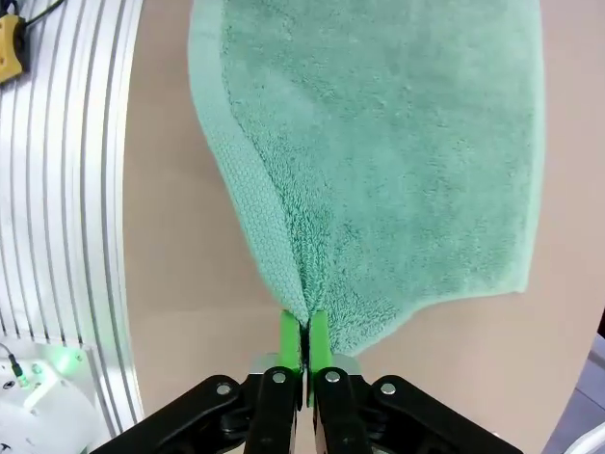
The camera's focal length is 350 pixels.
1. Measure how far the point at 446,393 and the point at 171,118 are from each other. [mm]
The segment joining the point at 446,393 and the point at 171,118 has a length of 373 millimetres.
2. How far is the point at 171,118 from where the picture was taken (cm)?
The point at 171,118 sits 23.7 centimetres from the camera.
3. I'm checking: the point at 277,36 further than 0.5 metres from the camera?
No.
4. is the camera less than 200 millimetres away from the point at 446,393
No.
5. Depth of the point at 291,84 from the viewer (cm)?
From the viewpoint of this photo, the point at 291,84 is 22.0 centimetres away.
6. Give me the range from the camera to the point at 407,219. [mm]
The range from the camera to the point at 407,219 is 256 millimetres.
